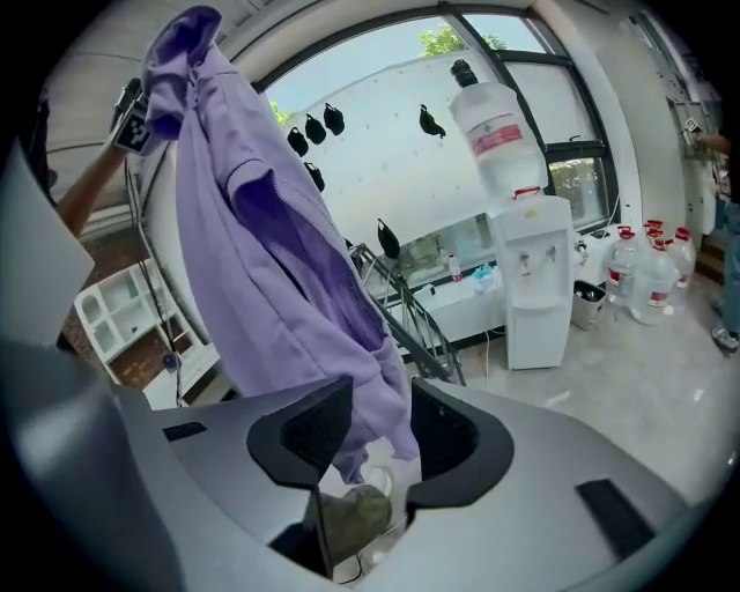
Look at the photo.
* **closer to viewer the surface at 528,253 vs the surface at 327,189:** the surface at 528,253
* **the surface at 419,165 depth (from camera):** 983 millimeters
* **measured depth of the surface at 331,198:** 1145 millimeters
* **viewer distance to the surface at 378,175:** 1043 millimeters
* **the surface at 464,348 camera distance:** 1118 millimeters
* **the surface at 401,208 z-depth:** 1124 millimeters
